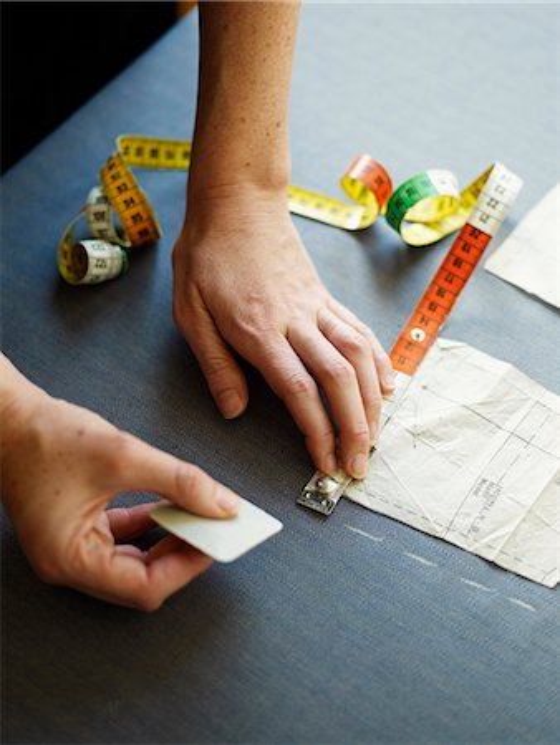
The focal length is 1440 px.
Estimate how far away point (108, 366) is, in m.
0.886
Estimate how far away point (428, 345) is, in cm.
89.2
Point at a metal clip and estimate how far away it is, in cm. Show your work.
Location: (323, 492)
Endpoints: (299, 504), (348, 477)
Size in the image = √((348 − 299)² + (504 − 477)²) = 56 px
True size ≈ 3.2 cm
Distance from the camera = focal length × true size / size in the image = 1440 × 3.2 / 56 = 82.3 cm
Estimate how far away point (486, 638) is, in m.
0.775
